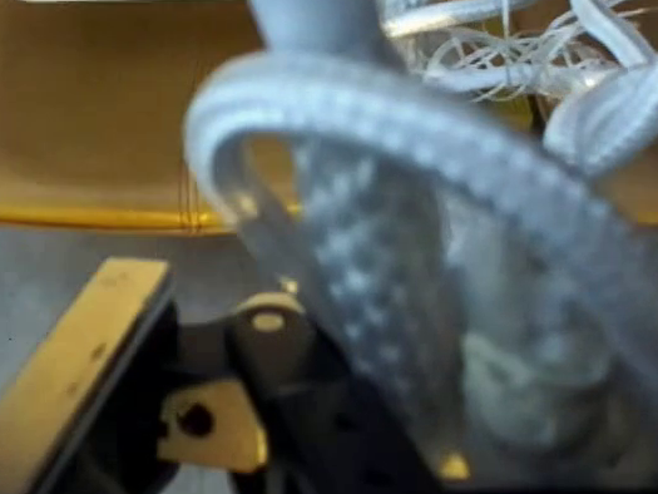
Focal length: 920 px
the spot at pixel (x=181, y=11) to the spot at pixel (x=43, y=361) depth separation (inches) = 23.1
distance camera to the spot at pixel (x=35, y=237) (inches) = 30.8
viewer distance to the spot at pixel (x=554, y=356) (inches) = 4.6
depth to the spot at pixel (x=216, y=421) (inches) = 4.6
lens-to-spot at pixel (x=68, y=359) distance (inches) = 4.5
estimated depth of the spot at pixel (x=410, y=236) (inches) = 4.5
